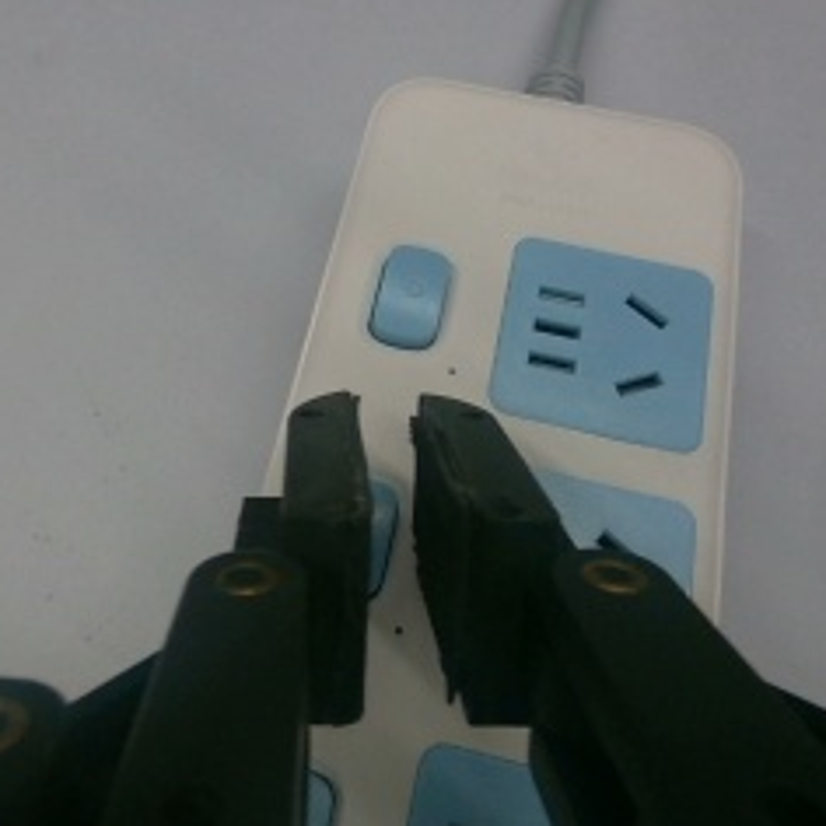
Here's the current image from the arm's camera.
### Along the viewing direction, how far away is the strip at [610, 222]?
13.3cm

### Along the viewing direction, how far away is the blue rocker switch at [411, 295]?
12.7cm

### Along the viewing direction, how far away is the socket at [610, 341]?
12.4cm

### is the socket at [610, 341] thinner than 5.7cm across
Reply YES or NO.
YES

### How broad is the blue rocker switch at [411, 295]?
1.0cm

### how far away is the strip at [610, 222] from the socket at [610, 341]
2.4cm

